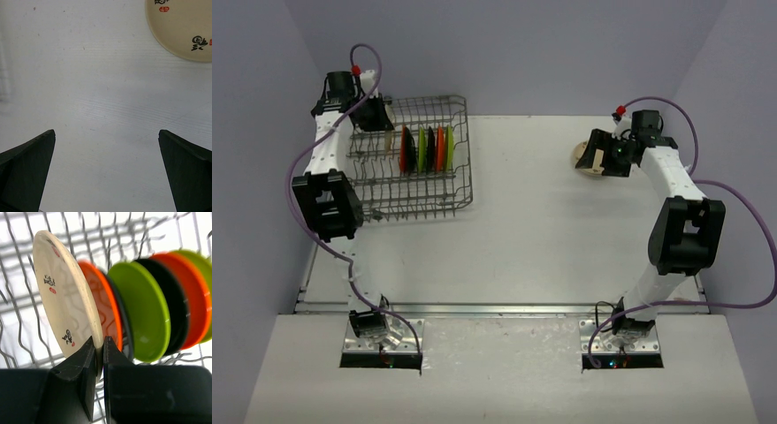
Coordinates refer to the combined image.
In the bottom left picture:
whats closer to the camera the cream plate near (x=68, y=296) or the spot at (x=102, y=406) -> cream plate near (x=68, y=296)
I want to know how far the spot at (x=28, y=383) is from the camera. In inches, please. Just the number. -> 1.3
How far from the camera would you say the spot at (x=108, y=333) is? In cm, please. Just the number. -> 19.7
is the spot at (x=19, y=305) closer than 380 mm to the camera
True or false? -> True
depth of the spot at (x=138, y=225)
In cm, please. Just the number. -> 31.5
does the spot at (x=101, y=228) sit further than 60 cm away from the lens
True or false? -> False
